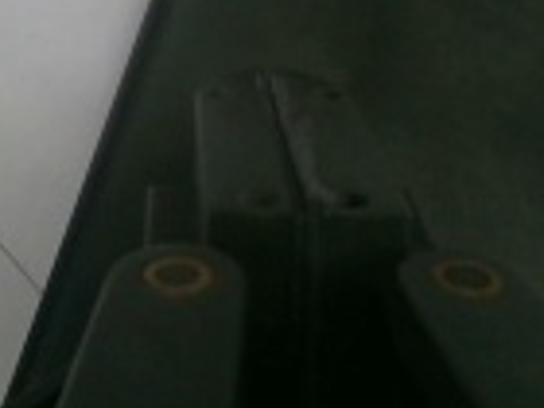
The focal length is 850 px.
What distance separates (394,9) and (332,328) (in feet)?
0.230

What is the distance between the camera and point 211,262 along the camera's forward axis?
0.241 feet

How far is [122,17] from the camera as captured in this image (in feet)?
0.463

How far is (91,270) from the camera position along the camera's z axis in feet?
0.413

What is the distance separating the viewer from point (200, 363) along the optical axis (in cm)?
6.2

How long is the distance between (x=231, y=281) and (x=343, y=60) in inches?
2.74

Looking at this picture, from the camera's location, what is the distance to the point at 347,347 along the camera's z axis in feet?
0.262

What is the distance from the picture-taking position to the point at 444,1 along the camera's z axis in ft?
0.441

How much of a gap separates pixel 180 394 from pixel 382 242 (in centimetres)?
2.7

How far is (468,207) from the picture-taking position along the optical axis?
0.432 feet

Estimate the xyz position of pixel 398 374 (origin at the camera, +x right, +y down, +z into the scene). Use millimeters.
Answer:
(10, 14, 76)

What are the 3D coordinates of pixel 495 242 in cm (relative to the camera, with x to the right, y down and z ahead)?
(3.3, 0.5, 13.1)

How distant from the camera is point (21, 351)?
13.1cm

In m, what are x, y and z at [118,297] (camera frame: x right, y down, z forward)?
(-0.012, 0.007, 0.068)

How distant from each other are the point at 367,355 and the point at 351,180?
16 mm

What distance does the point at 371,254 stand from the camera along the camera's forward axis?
0.257ft
